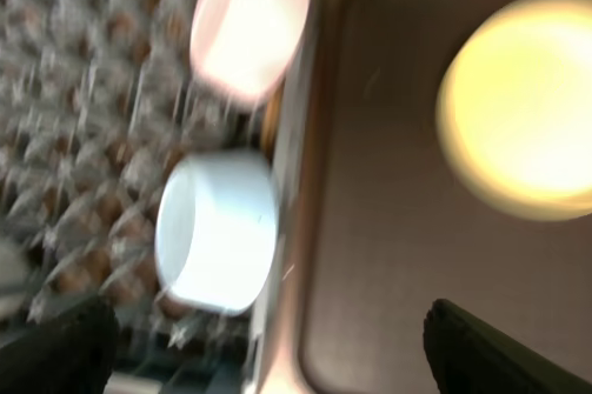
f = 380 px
To move the dish rack at <53, 111> to the centre of the picture, should it be slid left or right? right
Suppose the dish rack at <53, 111> gets flicked horizontally so it leaves the picture as soon as possible. Does it go left or right? left
